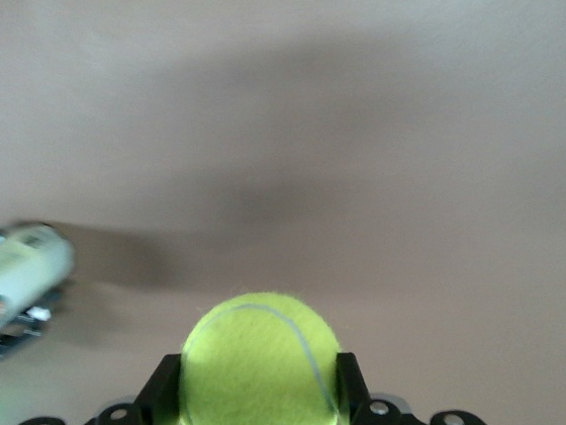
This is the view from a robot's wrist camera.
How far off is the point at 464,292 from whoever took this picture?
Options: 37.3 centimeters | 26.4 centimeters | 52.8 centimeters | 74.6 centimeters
37.3 centimeters

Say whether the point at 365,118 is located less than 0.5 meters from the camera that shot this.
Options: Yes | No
Yes

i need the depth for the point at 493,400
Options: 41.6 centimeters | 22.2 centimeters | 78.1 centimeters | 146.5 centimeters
41.6 centimeters

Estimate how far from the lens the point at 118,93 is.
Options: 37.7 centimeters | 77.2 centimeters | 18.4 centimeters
37.7 centimeters

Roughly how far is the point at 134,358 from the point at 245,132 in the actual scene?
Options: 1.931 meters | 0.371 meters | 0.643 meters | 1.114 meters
0.371 meters

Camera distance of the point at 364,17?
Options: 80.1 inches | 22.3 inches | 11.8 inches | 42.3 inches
11.8 inches

